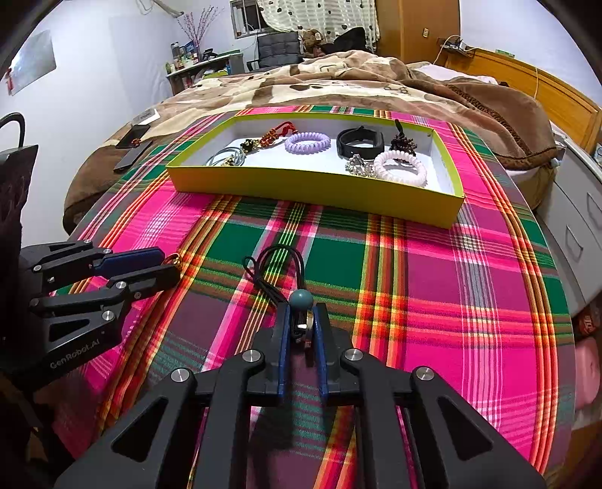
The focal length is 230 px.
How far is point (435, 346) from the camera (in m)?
0.108
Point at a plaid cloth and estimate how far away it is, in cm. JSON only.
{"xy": [469, 301], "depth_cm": 12.1}
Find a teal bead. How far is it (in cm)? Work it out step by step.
Location: (301, 299)
Edge pixels: (288, 300), (313, 300)
Size in pixels = 313 - 288 = 25 px
Actual size ~ 1.3 cm
Distance = focal length * actual size / size in pixels = 230 * 1.3 / 25 = 12.0 cm
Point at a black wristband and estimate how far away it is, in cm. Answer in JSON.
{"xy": [345, 136], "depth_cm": 24.5}
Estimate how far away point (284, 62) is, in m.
1.742
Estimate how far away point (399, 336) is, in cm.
11.5
